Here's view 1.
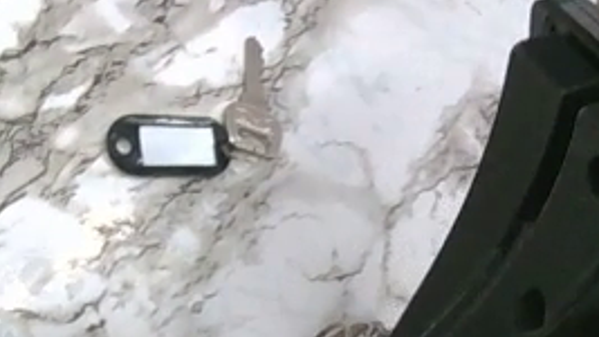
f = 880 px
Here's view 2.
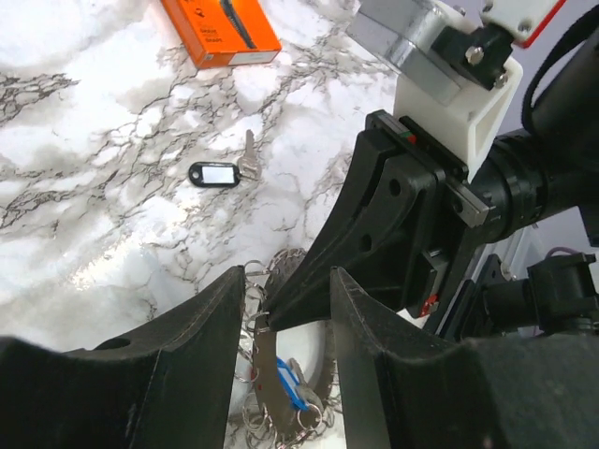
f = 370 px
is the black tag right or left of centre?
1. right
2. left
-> 2
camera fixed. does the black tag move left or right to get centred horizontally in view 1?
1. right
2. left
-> 1
